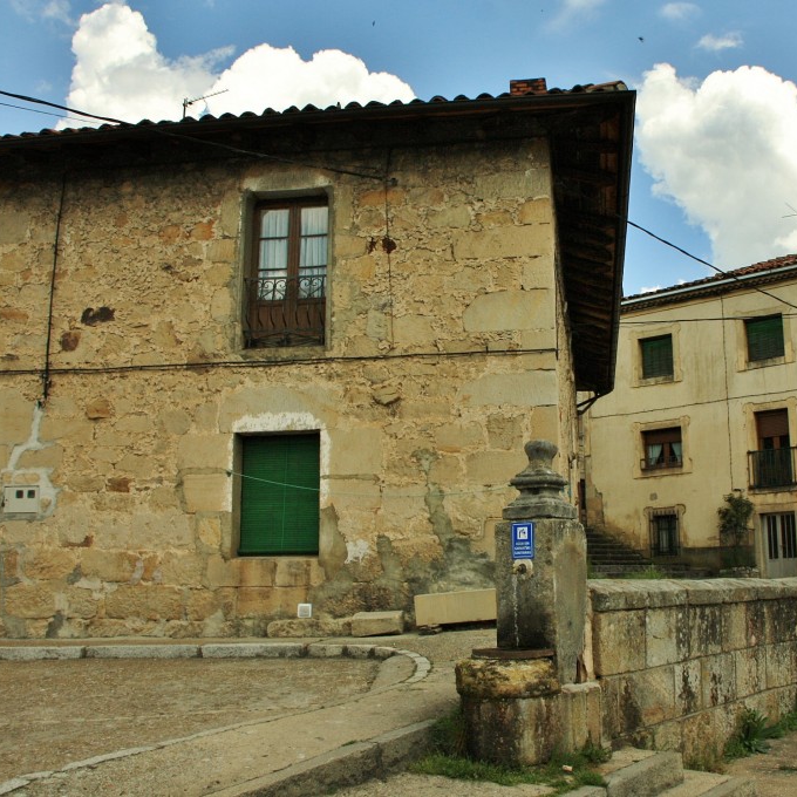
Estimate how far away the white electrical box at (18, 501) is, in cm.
878.9
